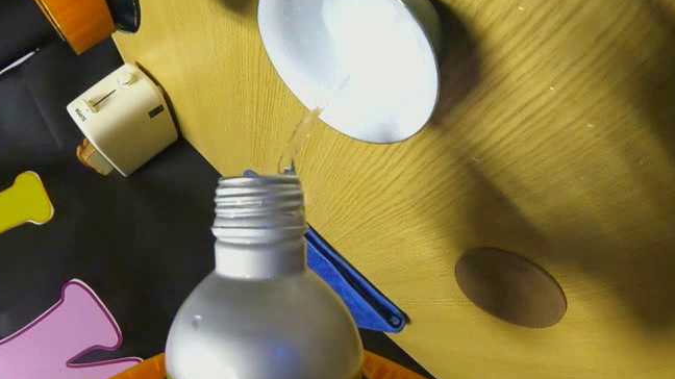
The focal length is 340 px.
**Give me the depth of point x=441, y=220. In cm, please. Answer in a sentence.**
Looking through the camera, point x=441, y=220 is about 26 centimeters away.

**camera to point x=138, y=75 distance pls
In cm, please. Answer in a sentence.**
In this image, the depth of point x=138, y=75 is roughly 52 centimeters.

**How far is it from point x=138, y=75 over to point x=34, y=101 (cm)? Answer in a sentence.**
Measured in 3D, the distance from point x=138, y=75 to point x=34, y=101 is 27 centimeters.

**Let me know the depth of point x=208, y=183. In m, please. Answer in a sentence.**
The z-distance from the camera to point x=208, y=183 is 0.66 meters.

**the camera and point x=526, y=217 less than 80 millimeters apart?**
no

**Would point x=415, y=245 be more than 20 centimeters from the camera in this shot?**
yes

